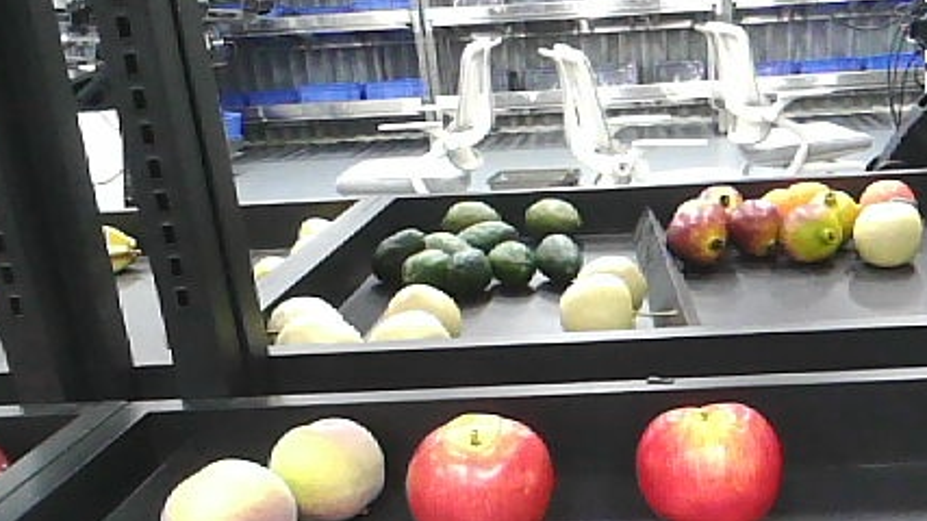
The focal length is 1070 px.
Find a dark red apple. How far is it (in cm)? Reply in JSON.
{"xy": [480, 478], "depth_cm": 68.8}
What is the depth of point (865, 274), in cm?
130.7
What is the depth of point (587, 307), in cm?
104.7
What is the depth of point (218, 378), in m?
0.852
